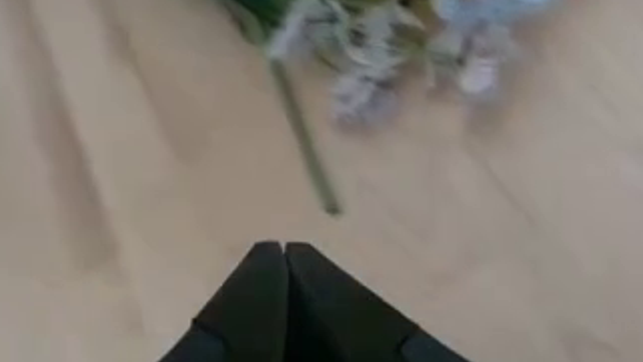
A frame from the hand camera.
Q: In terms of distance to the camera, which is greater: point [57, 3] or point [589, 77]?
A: point [57, 3]
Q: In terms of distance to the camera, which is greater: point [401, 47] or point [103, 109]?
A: point [103, 109]
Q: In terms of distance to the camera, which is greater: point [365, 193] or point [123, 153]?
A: point [123, 153]
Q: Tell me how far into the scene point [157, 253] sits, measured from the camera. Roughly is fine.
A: 28 cm
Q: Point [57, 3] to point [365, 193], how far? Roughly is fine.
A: 22 cm
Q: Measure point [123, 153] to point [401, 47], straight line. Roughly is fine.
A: 14 cm
